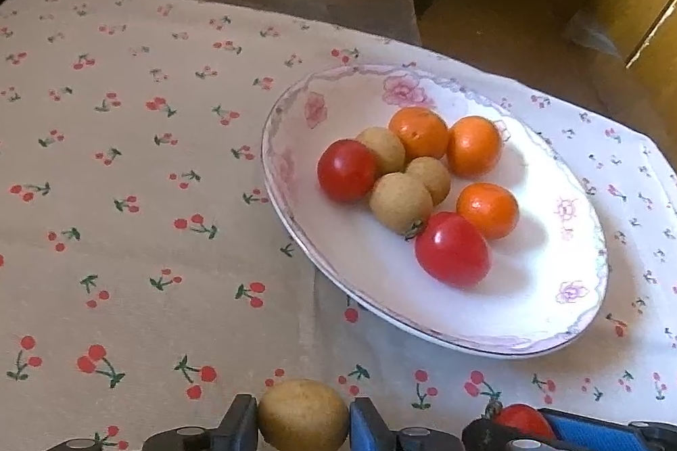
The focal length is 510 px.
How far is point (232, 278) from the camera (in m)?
0.209
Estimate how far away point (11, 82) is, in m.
0.237
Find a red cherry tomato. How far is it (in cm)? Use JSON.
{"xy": [452, 252], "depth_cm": 21.1}
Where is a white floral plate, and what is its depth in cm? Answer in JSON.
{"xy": [543, 289], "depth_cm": 23.6}
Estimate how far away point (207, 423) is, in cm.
17.7
